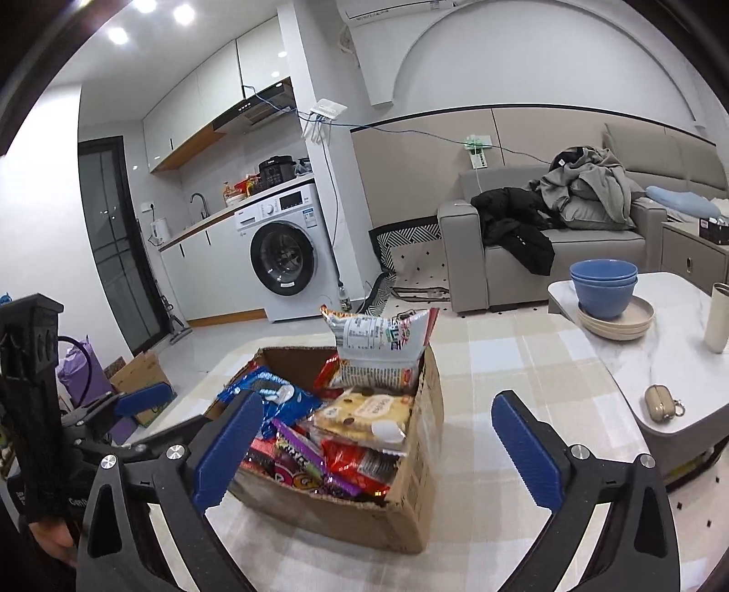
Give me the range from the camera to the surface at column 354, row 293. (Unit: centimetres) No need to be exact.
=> 198 centimetres
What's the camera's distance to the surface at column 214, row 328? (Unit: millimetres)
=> 2551 millimetres
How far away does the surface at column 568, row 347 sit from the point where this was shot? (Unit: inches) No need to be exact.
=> 14 inches
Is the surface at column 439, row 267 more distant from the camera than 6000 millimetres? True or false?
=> False
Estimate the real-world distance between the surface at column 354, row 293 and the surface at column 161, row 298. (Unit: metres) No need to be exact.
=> 2.31 metres
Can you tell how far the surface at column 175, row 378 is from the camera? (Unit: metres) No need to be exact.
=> 1.73 metres
